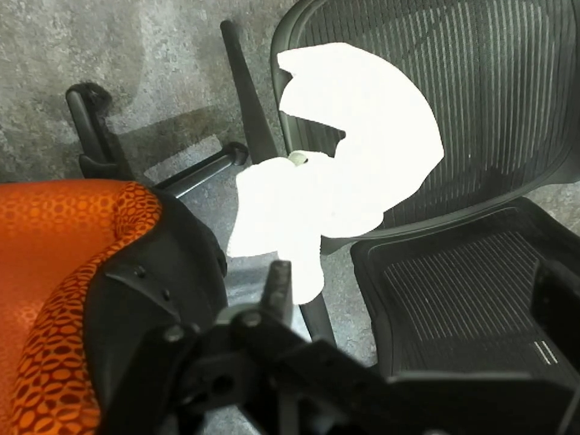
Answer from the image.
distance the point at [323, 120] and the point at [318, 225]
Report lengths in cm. 18.7 cm.
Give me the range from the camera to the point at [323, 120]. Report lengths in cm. 63.7 cm.
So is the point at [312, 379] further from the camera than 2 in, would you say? Yes.
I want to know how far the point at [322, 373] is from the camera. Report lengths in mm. 88 mm.
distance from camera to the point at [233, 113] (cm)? 109.7 cm.
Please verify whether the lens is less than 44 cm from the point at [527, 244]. No.
